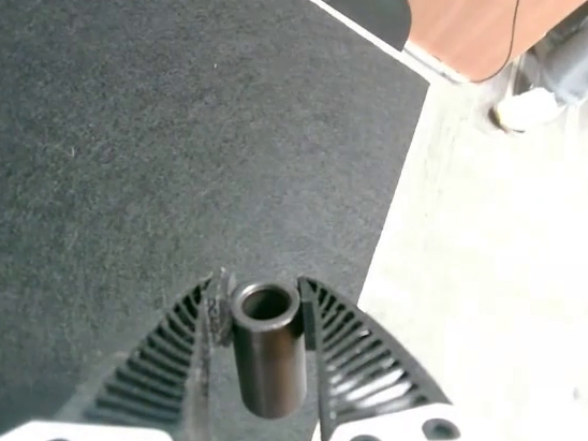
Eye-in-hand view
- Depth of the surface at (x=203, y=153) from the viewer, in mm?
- That's 270 mm.
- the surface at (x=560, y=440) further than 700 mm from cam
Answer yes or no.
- yes
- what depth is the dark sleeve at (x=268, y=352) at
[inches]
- 4.8 in.
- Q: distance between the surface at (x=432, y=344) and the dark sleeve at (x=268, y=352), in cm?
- I get 103.0 cm.
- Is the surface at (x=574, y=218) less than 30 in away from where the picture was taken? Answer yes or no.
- no
